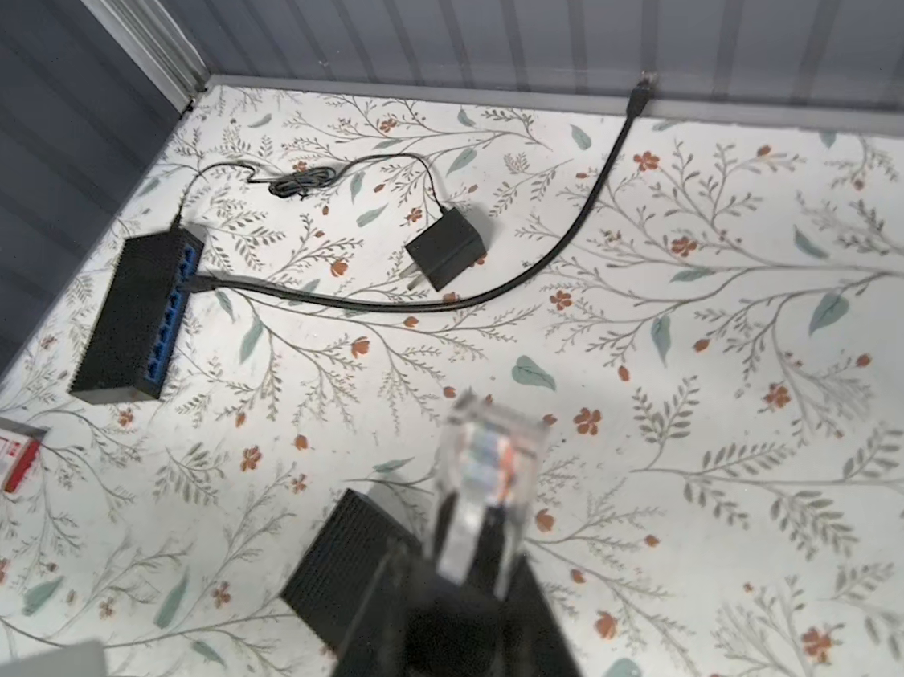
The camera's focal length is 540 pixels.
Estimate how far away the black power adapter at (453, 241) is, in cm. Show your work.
Real size ≈ 5.0 cm
Edges: (419, 269), (474, 225)
Size in pixels = √((474 − 419)² + (269 − 225)²) = 70 px
Distance = focal length × real size / size in pixels = 540 × 5.0 / 70 = 38.6 cm
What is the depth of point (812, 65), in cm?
39.4
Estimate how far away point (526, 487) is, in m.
0.069
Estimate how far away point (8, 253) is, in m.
0.546
